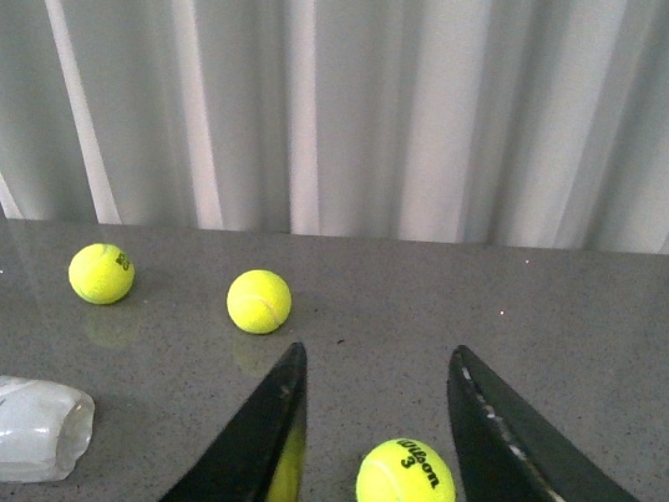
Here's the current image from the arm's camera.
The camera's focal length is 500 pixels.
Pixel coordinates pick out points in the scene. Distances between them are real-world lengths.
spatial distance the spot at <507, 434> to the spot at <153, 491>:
38 centimetres
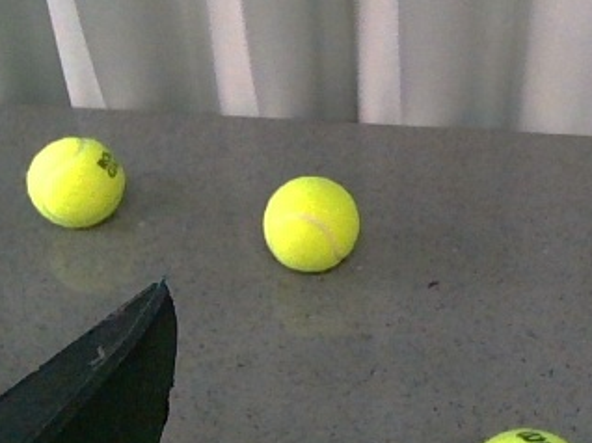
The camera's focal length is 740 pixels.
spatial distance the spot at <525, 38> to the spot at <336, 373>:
38 centimetres
